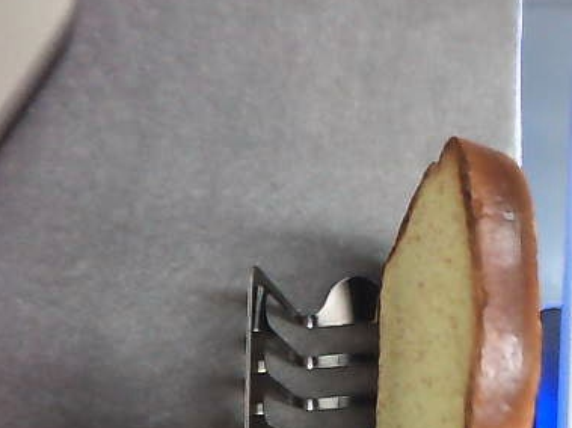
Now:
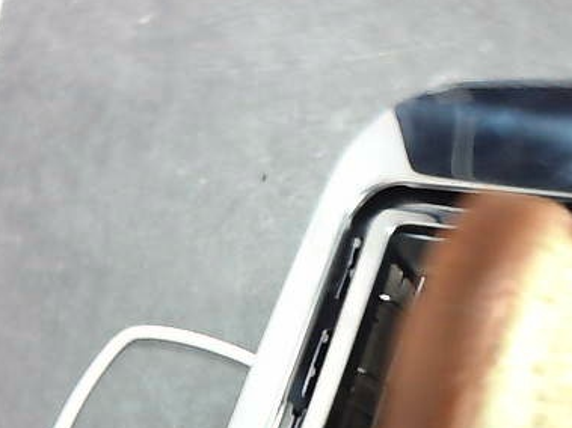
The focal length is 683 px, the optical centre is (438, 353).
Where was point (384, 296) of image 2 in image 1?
out of view
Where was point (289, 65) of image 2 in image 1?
out of view
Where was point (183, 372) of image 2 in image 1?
out of view
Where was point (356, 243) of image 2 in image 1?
out of view
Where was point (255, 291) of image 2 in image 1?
out of view
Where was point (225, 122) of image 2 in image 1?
out of view
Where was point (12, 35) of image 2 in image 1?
out of view
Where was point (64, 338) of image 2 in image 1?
out of view
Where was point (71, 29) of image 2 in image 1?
out of view
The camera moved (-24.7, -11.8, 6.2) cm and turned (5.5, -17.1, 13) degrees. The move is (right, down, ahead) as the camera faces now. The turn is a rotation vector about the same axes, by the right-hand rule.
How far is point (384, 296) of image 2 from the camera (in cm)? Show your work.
In image 1: out of view, so can't triangulate
Depth by eye: about 22.0 cm
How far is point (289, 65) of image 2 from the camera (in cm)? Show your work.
In image 1: out of view, so can't triangulate
Depth by eye: about 50.8 cm
